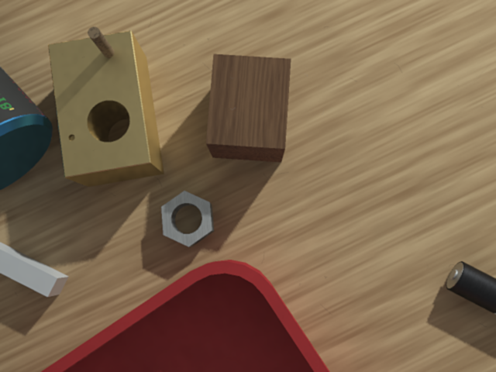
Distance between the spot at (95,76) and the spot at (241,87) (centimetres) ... 9.1 centimetres
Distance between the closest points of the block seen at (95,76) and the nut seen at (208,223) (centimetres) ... 2.1 centimetres
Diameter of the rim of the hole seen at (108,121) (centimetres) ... 2.7 centimetres
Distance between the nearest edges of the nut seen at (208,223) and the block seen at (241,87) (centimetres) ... 3.0 centimetres
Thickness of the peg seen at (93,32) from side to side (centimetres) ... 0.7 centimetres
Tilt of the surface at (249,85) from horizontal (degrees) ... 0 deg
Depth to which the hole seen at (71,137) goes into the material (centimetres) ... 0.3 centimetres
